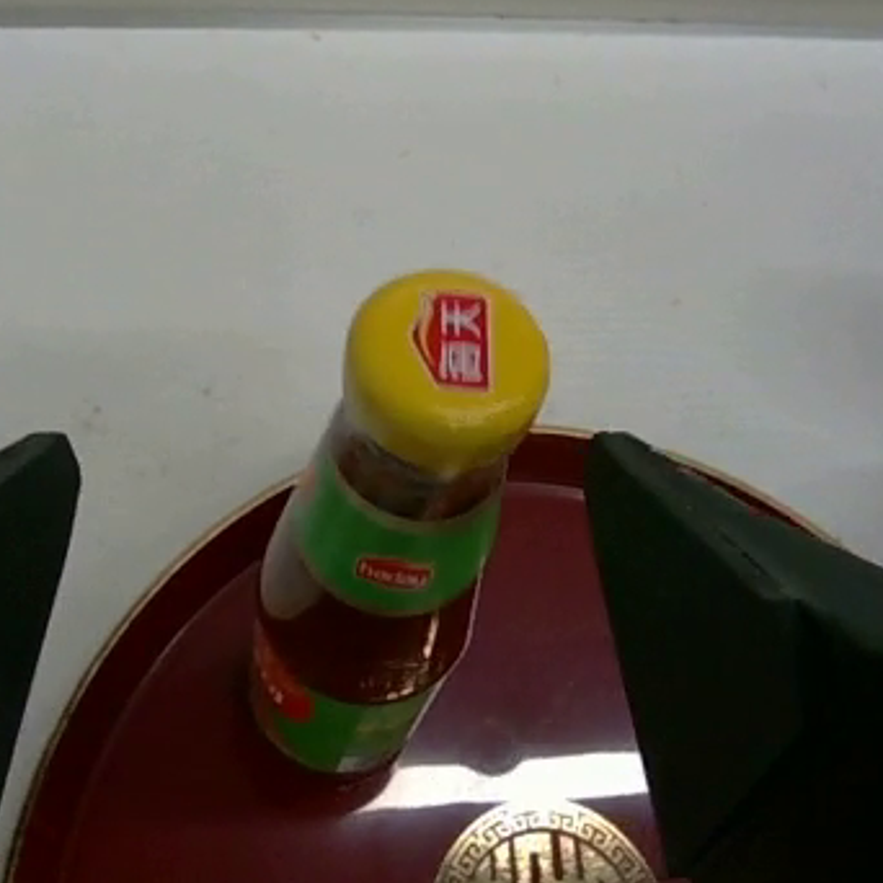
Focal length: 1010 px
Question: what sideways move puts the gripper in line with the tray @ (166,827)? [millimetres] Roughly is fine.
Answer: 51 mm left.

Question: Is the green label @ (385,564) inside 90 mm of the manipulator's finger tips?
Answer: Yep.

Question: Please tell me the depth of the tray @ (166,827) as seen from the camera. [millimetres] Roughly is fine.
Answer: 292 mm.

